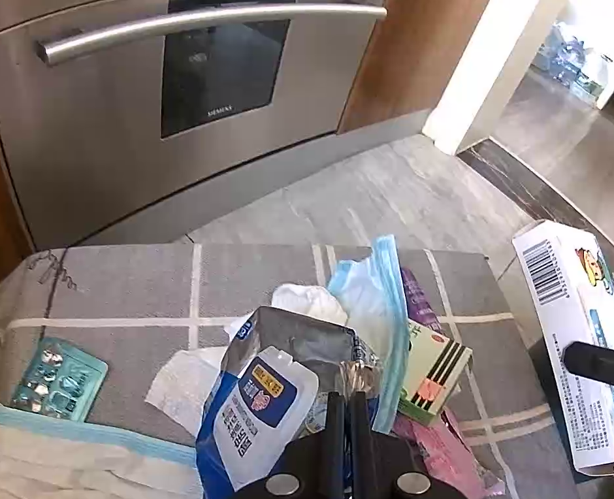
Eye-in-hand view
<question>The surface at column 98, row 325 vs the surface at column 328, row 169: is the first one nearer the camera? Return a boolean.</question>
<answer>true</answer>
<question>The surface at column 78, row 79 vs the surface at column 189, row 184: is the first one nearer the camera? Return a boolean.</question>
<answer>true</answer>
<question>The surface at column 115, row 300 vs the surface at column 188, row 155: is the first one nearer the camera? Return a boolean.</question>
<answer>true</answer>
<question>Give me the range from the camera to the surface at column 145, row 294.</question>
<answer>about 0.323 meters</answer>
<question>How much is the distance from the surface at column 115, row 300 to the surface at column 78, row 79?</question>
<answer>about 0.234 meters</answer>
<question>Between the surface at column 328, row 169 and the surface at column 188, row 155, what's the distance?</question>
<answer>about 0.401 meters</answer>
<question>I'd like to know the distance between the surface at column 98, row 325 and the surface at column 145, row 294.</question>
<answer>about 0.049 meters</answer>
